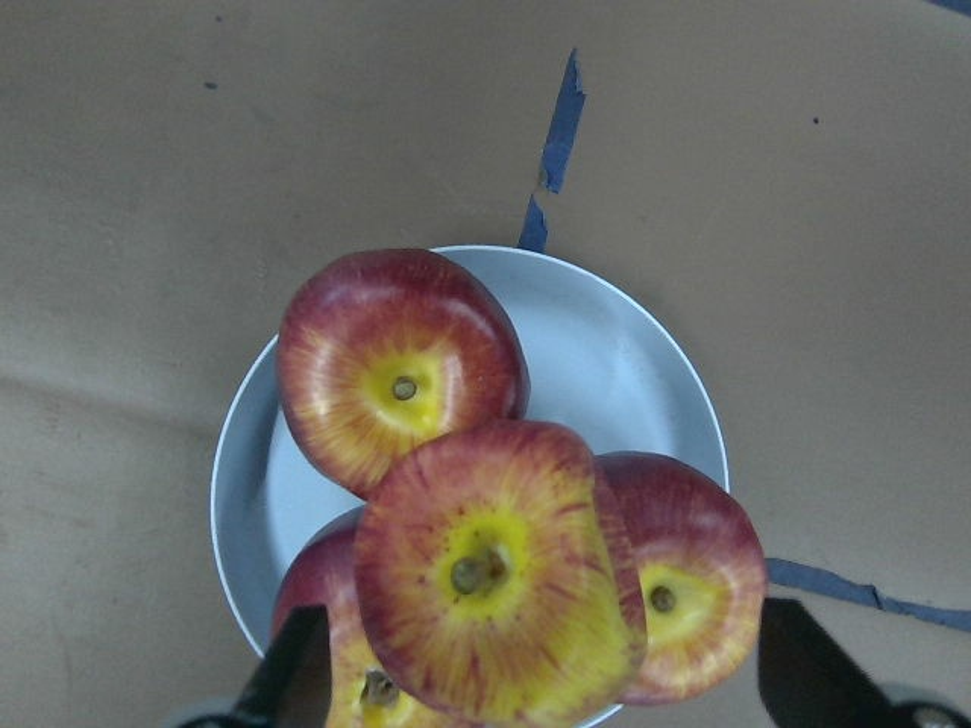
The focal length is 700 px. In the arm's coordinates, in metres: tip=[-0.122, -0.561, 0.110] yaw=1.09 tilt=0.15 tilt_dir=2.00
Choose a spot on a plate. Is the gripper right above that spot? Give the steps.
Plate: pixel (612, 378)
Where the gripper would land: (541, 619)
Error right in the image: about 0.044 m
Error up in the image: about 0.054 m
Image right, in the arm's axes = (cos(yaw), sin(yaw)) = (cos(1.09), sin(1.09)) = (0.462, 0.887)
Image up, in the arm's axes = (-sin(yaw), cos(yaw)) = (-0.887, 0.462)
Move = error right * image right + error up * image up = 0.044 * (0.462, 0.887) + 0.054 * (-0.887, 0.462) = (-0.028, 0.064) m
New position = tip + move = (-0.122, -0.561) + (-0.028, 0.064) = (-0.150, -0.497) m
Length of the move = sqrt((-0.028)^2 + 0.064^2) = 0.070 m
Lined up (within 0.02 m)? 0.070 >= 0.02, so no
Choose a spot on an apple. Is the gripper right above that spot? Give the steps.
Apple: pixel (399, 352)
Where the gripper would land: (541, 619)
Error right in the image: about -0.032 m
Error up in the image: about 0.063 m
Image right, in the arm's axes = (cos(yaw), sin(yaw)) = (cos(1.09), sin(1.09)) = (0.462, 0.887)
Image up, in the arm's axes = (-sin(yaw), cos(yaw)) = (-0.887, 0.462)
Move = error right * image right + error up * image up = -0.032 * (0.462, 0.887) + 0.063 * (-0.887, 0.462) = (-0.071, 0.001) m
New position = tip + move = (-0.122, -0.561) + (-0.071, 0.001) = (-0.193, -0.560) m
Length of the move = sqrt((-0.071)^2 + 0.001^2) = 0.071 m
Lined up (within 0.02 m)? 0.071 >= 0.02, so no
